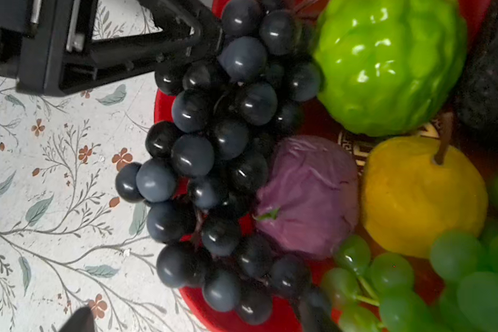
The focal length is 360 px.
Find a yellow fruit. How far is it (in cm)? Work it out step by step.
Position in the image: (419, 198)
Edge pixels: (415, 256), (432, 139)
Size in pixels = sqrt((432 - 415)^2 + (256 - 139)^2) = 118 px
Actual size ≈ 4.7 cm
Depth = focal length * actual size / size in pixels = 360 * 4.7 / 118 = 14.3 cm
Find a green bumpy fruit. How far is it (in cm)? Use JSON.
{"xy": [389, 52], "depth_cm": 15.1}
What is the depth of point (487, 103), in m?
0.15
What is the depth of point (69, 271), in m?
0.27
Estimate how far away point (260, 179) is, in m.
0.16
